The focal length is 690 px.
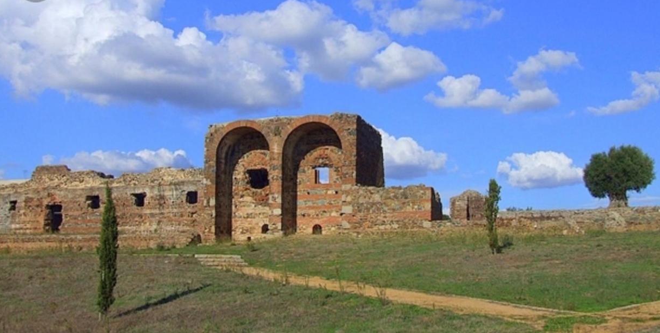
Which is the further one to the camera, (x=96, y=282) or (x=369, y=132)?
(x=369, y=132)

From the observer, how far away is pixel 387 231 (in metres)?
28.4

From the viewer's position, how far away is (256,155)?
3303cm

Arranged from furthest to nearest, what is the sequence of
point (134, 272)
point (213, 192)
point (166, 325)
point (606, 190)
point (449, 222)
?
1. point (606, 190)
2. point (213, 192)
3. point (449, 222)
4. point (134, 272)
5. point (166, 325)

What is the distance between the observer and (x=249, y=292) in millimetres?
16860

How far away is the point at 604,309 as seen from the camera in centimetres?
1352

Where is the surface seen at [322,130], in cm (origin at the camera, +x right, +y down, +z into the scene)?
(-33, -164, 3178)

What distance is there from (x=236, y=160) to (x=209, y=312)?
61.5ft

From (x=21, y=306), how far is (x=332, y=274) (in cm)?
831

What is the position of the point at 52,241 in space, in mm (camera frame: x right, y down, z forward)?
(-13135, 3537, 32871)

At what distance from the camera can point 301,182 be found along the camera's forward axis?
31.8 metres

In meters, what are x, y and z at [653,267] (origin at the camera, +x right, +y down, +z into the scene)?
(8.27, 2.57, 17.74)

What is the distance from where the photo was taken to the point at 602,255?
19.4 metres

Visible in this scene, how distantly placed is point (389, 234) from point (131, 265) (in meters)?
10.4

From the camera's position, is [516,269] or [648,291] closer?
[648,291]

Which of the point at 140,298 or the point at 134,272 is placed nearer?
the point at 140,298

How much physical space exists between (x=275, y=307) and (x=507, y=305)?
4.91 metres

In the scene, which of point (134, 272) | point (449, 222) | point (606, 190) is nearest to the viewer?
point (134, 272)

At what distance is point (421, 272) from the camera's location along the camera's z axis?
62.7 ft

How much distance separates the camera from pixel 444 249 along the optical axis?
22.6 m

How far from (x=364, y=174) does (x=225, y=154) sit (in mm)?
6825

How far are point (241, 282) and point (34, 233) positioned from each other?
69.2 feet

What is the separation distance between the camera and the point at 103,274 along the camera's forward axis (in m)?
16.3
